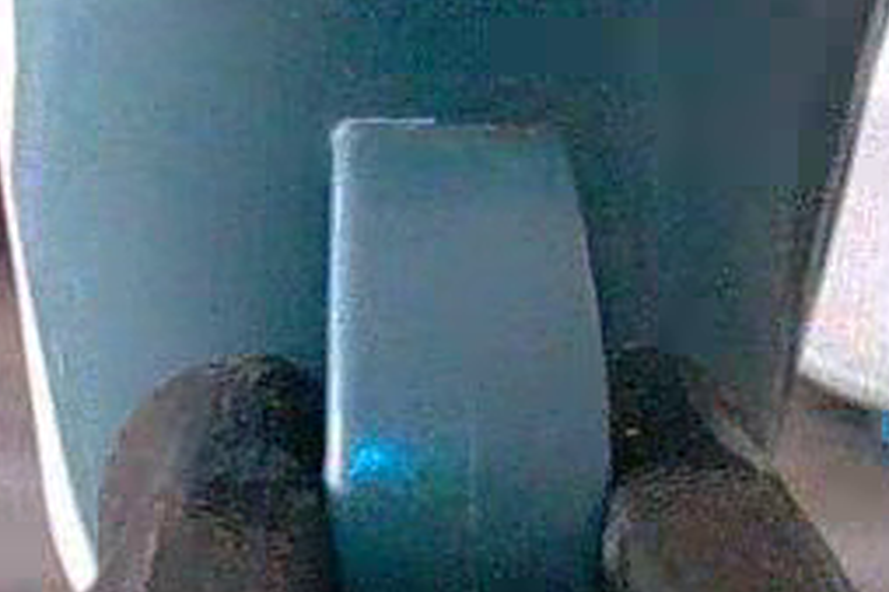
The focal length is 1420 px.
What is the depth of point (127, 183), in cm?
10.3
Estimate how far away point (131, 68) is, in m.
0.098
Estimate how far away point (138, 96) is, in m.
0.099
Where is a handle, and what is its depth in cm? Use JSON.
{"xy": [467, 478], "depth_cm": 7.2}
